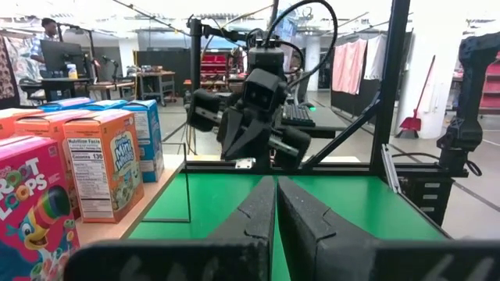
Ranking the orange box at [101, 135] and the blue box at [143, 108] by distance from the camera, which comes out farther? the blue box
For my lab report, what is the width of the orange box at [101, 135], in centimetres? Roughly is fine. 8cm
